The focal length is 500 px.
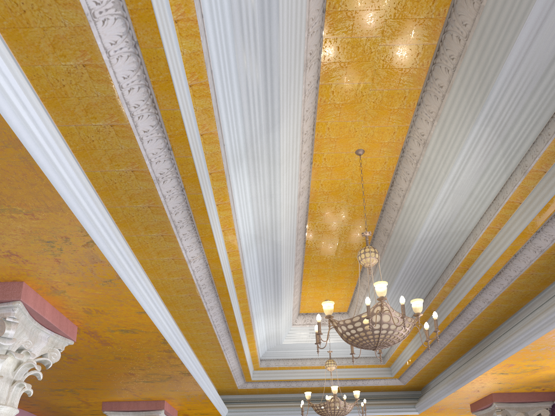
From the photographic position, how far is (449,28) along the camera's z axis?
4.12m

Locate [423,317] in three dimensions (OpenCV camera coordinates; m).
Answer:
(2.12, 1.55, 7.08)

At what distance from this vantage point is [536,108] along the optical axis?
4029 millimetres

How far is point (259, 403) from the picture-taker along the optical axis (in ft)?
33.0

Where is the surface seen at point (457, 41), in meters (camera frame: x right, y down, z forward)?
(1.32, -1.18, 4.10)

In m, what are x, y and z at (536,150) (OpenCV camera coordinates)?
(2.02, -0.43, 4.13)

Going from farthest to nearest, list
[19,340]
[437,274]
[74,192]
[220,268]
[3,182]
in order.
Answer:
[437,274], [220,268], [19,340], [74,192], [3,182]

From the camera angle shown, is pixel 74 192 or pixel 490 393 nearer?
pixel 74 192

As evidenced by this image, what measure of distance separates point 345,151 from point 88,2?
10.3ft

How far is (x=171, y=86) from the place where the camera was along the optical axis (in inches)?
124

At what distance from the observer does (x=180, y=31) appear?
309 centimetres

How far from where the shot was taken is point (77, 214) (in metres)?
3.04

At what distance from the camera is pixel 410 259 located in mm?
6292

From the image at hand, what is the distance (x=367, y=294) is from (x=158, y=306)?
423 cm

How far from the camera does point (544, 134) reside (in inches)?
159

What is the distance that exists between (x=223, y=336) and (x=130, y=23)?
4.84 meters

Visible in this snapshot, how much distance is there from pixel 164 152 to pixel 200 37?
0.78 meters

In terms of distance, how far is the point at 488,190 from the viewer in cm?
485

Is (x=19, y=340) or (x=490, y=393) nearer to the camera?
(x=19, y=340)

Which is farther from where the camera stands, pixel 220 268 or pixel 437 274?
pixel 437 274

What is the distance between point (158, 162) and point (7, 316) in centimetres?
166

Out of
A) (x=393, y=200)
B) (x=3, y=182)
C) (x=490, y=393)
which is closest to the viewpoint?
(x=3, y=182)

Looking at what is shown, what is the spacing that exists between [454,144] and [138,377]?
4.77m
